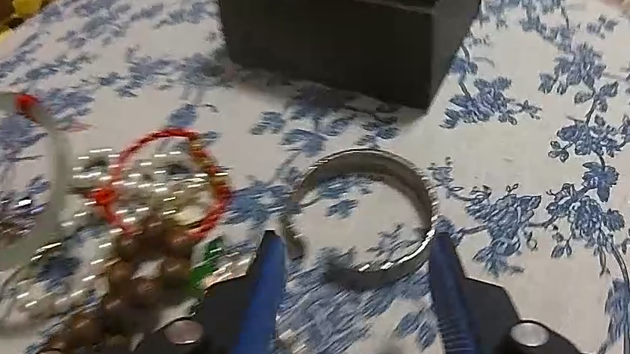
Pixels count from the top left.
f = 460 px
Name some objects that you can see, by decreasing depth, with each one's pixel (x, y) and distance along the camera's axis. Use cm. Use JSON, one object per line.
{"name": "silver cuff bracelet", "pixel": [393, 170], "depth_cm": 20.4}
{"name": "white pearl necklace", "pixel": [167, 182], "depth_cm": 20.2}
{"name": "red string bracelet", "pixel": [106, 197], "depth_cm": 18.2}

